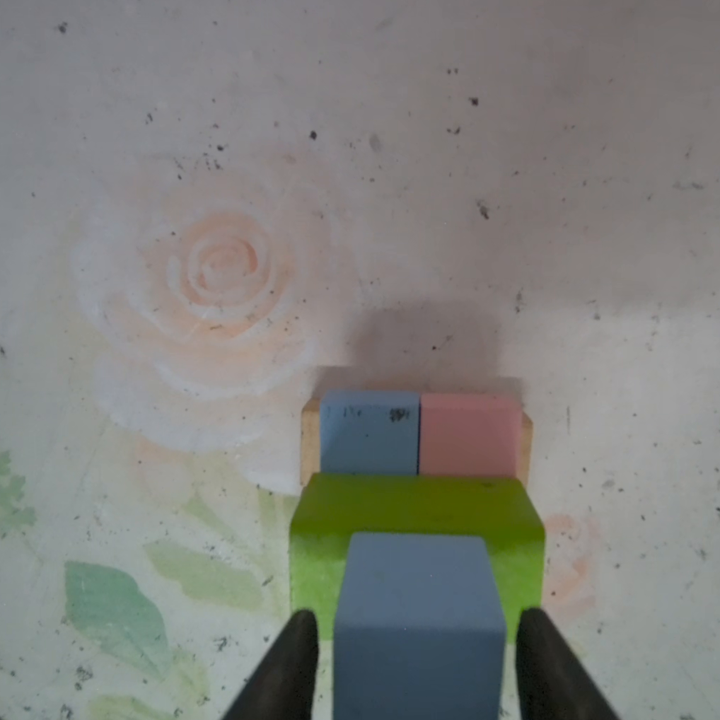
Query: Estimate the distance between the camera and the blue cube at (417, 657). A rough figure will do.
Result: 8 cm.
